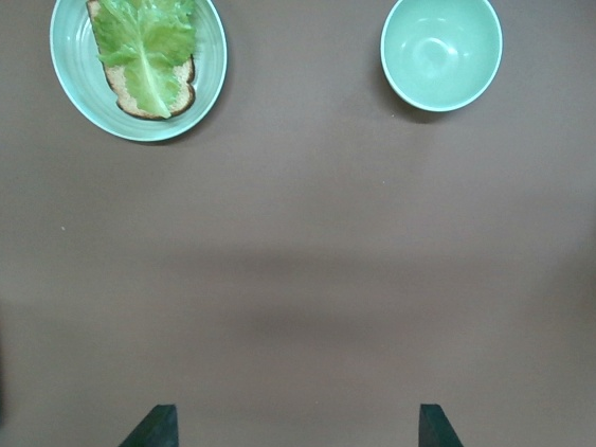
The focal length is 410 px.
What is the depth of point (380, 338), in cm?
56.5
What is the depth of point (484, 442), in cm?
60.0
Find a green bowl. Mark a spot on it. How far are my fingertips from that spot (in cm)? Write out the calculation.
Where the fingertips would meet: pixel (299, 414), depth ≈ 16.4 cm
Green bowl: pixel (440, 52), depth ≈ 48.2 cm
Ahead = object depth - fingertip depth = 48.2 - 16.4 = 31.8 cm
Right of the fingertips ≈ 14.7 cm
Down from the fingertips ≈ -30.6 cm
Straight-line distance = √(ahead² + right² + down²) = √(31.8² + 14.7² + (-30.6)²) = 46.5 cm
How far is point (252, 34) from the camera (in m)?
0.489
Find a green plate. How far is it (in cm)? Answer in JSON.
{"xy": [64, 54], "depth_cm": 47.2}
